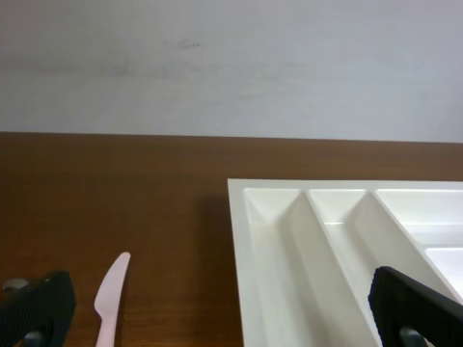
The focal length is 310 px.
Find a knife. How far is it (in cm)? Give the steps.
Pixel: (111, 287)
Edge pixels: (96, 296), (120, 301)
Size in pixels = sqrt((120 - 96)^2 + (301 - 296)^2) = 25 px
Actual size ≈ 2.3 cm
Depth = focal length * actual size / size in pixels = 310 * 2.3 / 25 = 28.5 cm
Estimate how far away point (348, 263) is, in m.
0.338
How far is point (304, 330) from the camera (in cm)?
27.1
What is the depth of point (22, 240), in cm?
34.2
